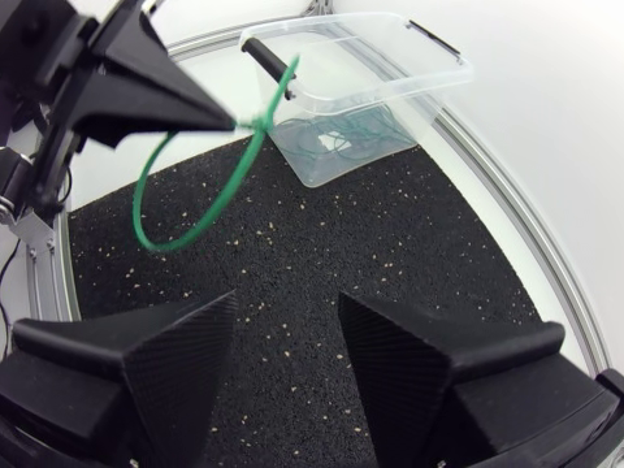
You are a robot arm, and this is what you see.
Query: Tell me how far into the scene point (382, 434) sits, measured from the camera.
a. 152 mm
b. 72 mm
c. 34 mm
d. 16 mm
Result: b
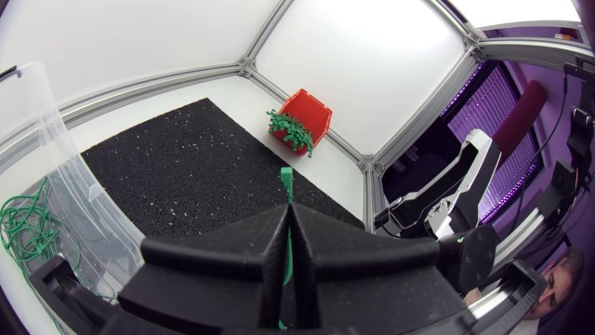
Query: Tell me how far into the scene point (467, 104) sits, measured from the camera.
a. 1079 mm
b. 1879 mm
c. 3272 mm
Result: b
